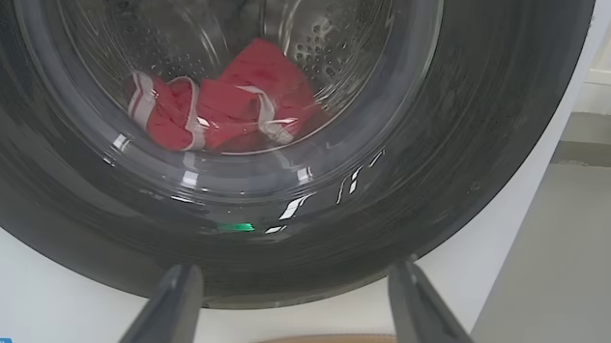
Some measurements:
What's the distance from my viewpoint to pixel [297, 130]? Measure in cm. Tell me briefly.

The depth of pixel [297, 130] is 47.7 centimeters.

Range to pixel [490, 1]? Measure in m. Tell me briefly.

Looking through the camera, pixel [490, 1] is about 0.331 meters away.

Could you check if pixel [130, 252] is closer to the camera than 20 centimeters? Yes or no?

no

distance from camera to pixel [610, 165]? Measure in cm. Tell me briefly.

Seen from the camera, pixel [610, 165] lies at a depth of 128.3 centimeters.

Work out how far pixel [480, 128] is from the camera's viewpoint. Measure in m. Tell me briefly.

The camera sees pixel [480, 128] at a depth of 0.364 meters.

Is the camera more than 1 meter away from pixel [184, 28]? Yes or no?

no

